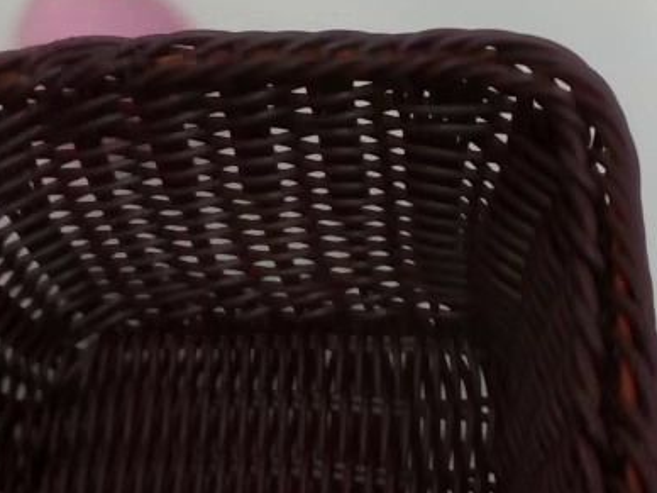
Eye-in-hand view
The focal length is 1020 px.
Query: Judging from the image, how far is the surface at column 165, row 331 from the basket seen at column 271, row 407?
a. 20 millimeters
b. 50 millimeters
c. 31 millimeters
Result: b.
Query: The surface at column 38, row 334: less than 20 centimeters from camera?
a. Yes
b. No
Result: b.
